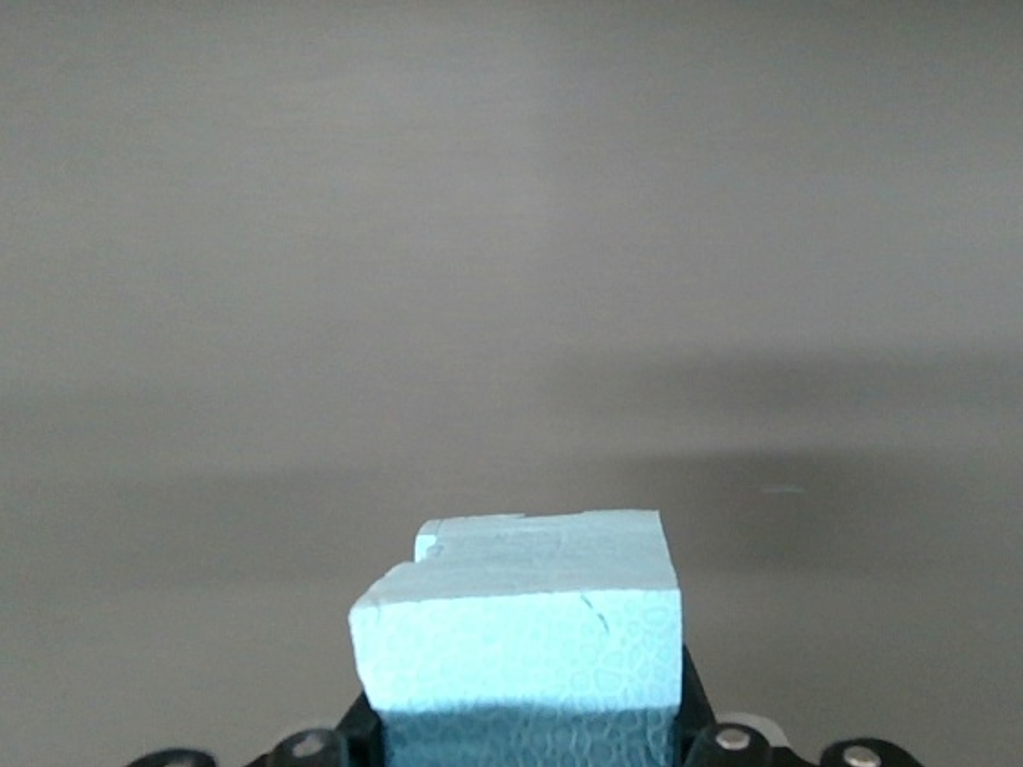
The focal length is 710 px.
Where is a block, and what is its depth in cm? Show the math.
Location: (517, 651)
Endpoints: (366, 693), (678, 688)
Apparent size = sqrt((678 - 366)**2 + (693 - 688)**2) = 312 px
Physical size ~ 5.7 cm
Distance = focal length * physical size / apparent size = 710 * 5.7 / 312 = 13.0 cm
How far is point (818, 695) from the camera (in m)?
0.411
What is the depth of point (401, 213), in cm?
34.9
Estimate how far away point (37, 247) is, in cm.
36.0
